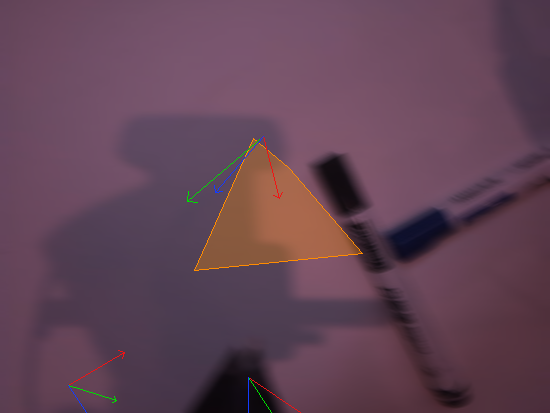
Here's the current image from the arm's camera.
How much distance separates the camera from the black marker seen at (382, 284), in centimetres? about 19.8 centimetres
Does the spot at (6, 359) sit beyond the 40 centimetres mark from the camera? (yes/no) no
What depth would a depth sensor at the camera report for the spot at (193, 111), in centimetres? about 21.1 centimetres
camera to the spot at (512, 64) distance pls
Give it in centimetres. about 20.8 centimetres
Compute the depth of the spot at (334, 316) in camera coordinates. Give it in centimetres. about 21.3 centimetres
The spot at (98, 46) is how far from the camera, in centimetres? about 21.1 centimetres
